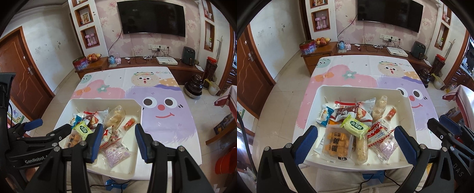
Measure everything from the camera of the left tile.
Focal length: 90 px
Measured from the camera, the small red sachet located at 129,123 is 32.3 centimeters away.
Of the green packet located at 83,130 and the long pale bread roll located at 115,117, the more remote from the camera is the long pale bread roll.
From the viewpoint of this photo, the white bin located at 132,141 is 29.3 centimeters away.
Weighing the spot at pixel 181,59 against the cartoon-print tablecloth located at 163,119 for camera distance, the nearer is the cartoon-print tablecloth located at 163,119.
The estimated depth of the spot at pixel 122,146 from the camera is 25.9 centimeters.
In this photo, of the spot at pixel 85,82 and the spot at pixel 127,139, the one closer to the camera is the spot at pixel 127,139.
